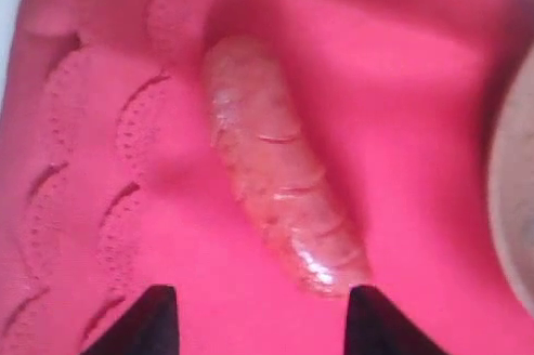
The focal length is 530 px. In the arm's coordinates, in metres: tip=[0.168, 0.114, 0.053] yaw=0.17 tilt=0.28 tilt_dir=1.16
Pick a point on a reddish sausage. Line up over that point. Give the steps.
Reddish sausage: at (272, 198)
Spot straight below the gripper: (230, 249)
Error right in the picture ≈ 0.010 m
Error up in the picture ≈ 0.022 m
Picture right, in the arm's axes = (cos(yaw), sin(yaw)) = (cos(0.17), sin(0.17)) = (0.986, 0.169)
Picture up, in the arm's axes = (-sin(yaw), cos(yaw)) = (-0.169, 0.986)
Move = error right × picture right + error up × picture up = 0.010 × (0.986, 0.169) + 0.022 × (-0.169, 0.986) = (0.006, 0.023) m
New position = tip + move = (0.168, 0.114) + (0.006, 0.023) = (0.174, 0.137) m
Distance to move = √(0.006² + 0.023²) = 0.024 m
Lined up before the move (within 0.02 m)? 0.024 ≥ 0.02, so no
